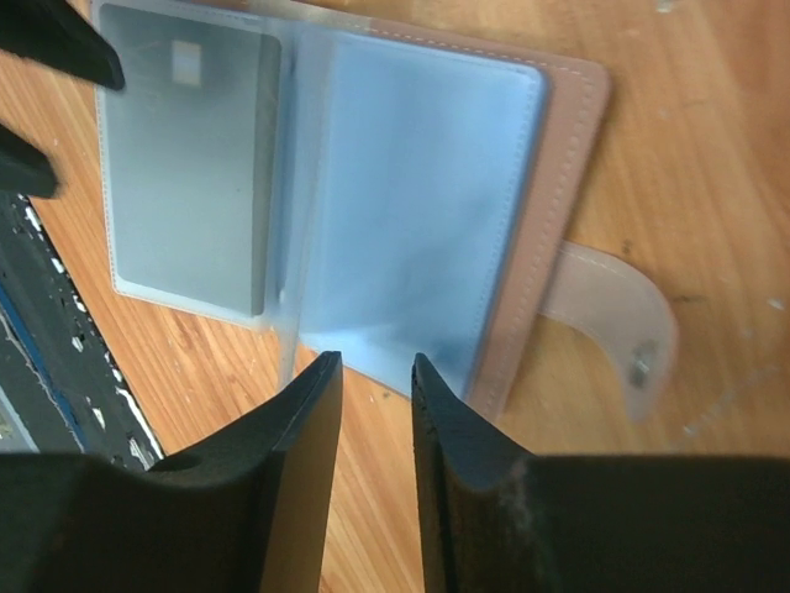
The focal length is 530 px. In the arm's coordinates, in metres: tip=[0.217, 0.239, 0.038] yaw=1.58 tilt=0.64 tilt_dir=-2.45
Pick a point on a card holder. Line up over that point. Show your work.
Card holder: pixel (342, 167)
Spot straight below the gripper: (393, 343)
Gap right in the image ≈ -0.013 m
Gap up in the image ≈ 0.051 m
Image right, in the arm's axes = (cos(yaw), sin(yaw)) = (cos(1.58), sin(1.58)) = (-0.009, 1.000)
Image up, in the arm's axes = (-sin(yaw), cos(yaw)) = (-1.000, -0.009)
Move = gap right × image right + gap up × image up = -0.013 × (-0.009, 1.000) + 0.051 × (-1.000, -0.009) = (-0.051, -0.013) m
Goal = tip + move = (0.217, 0.239) + (-0.051, -0.013) = (0.166, 0.226) m
Distance to move = √((-0.051)² + (-0.013)²) = 0.053 m
Lined up before the move (within 0.02 m)? 0.053 ≥ 0.02, so no
